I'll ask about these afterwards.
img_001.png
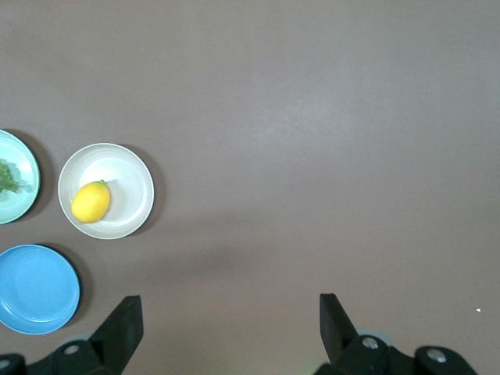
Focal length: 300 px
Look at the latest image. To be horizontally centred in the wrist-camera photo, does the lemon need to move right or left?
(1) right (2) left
(1)
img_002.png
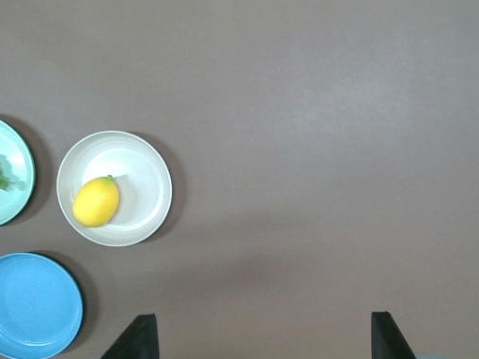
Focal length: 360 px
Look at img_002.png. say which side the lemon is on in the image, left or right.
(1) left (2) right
(1)
